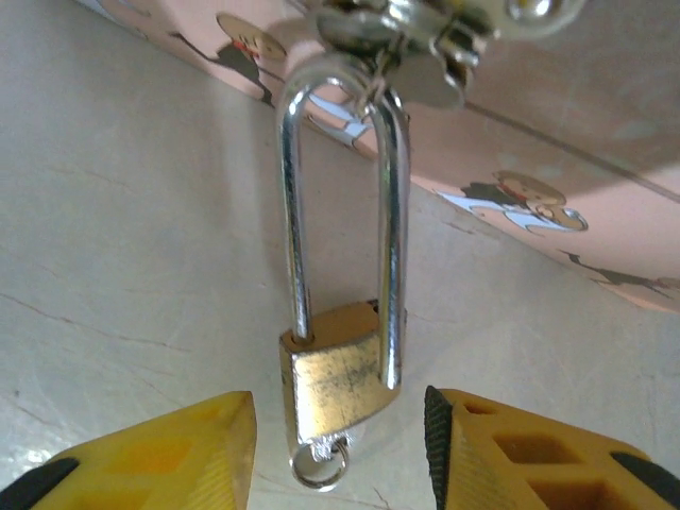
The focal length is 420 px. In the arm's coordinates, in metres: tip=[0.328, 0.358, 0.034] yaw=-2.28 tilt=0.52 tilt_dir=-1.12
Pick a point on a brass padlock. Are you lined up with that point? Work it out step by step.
Brass padlock: at (341, 355)
Spot straight below the gripper: (341, 413)
Offset right in the picture ≈ -0.001 m
Offset up in the picture ≈ 0.015 m
Picture right, in the arm's axes = (cos(yaw), sin(yaw)) = (cos(-2.28), sin(-2.28)) = (-0.651, -0.759)
Picture up, in the arm's axes = (-sin(yaw), cos(yaw)) = (0.759, -0.651)
Move = offset right · picture right + offset up · picture up = -0.001 · (-0.651, -0.759) + 0.015 · (0.759, -0.651) = (0.012, -0.009) m
New position = tip + move = (0.328, 0.358) + (0.012, -0.009) = (0.340, 0.349) m
Length of the move = √(0.012² + (-0.009)²) = 0.015 m
Lined up (within 0.02 m)? 0.015 < 0.02, so yes
